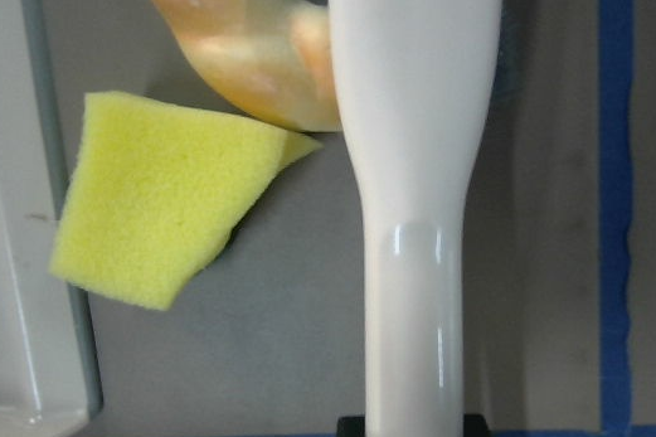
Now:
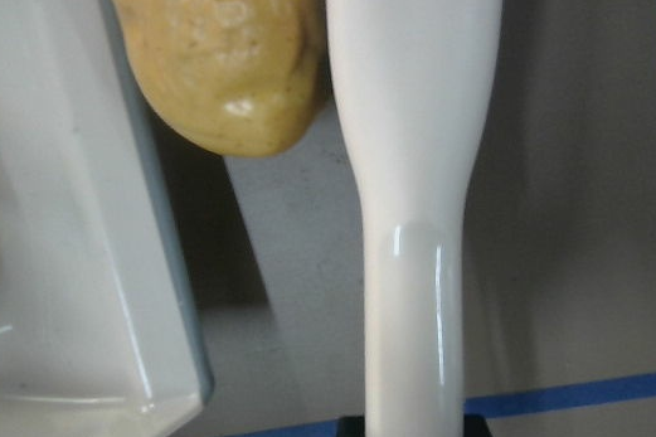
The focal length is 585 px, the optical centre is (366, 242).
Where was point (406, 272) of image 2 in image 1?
moved
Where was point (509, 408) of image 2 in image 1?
out of view
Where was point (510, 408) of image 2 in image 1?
out of view
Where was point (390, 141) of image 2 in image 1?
moved
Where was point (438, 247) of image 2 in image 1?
moved
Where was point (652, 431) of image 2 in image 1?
out of view
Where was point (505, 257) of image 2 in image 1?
out of view
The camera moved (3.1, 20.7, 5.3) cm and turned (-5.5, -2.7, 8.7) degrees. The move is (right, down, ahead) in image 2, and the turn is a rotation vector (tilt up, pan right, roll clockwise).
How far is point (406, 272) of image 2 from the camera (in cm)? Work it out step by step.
Same point in image 1: it moved, so can't triangulate
Depth ≈ 13.6 cm
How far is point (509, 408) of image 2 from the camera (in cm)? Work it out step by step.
Same point in image 1: out of view, so can't triangulate
Depth ≈ 21.5 cm
